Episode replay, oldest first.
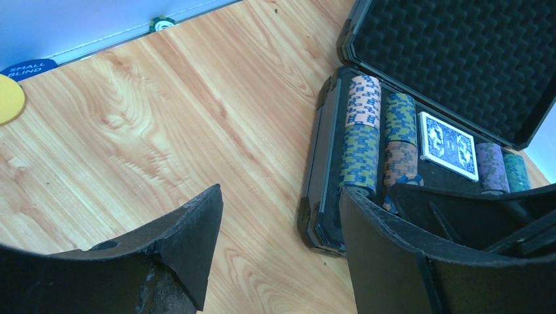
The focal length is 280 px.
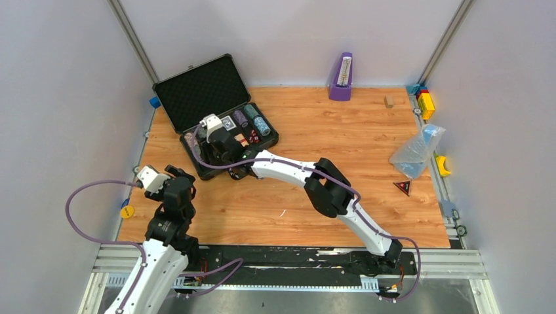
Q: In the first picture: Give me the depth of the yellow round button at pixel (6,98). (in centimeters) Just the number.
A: 22.1
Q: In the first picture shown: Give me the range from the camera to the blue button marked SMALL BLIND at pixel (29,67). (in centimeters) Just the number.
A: 25.7
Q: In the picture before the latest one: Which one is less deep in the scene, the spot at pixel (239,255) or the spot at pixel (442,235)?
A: spot at pixel (442,235)
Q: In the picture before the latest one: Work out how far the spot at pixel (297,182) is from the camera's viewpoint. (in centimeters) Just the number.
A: 30.8
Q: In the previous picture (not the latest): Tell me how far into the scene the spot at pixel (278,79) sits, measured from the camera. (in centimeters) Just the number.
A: 34.7
